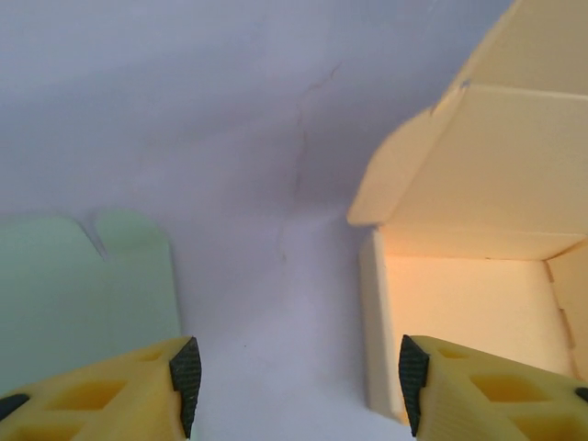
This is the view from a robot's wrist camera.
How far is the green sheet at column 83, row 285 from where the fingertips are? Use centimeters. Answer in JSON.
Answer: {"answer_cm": 18.6}
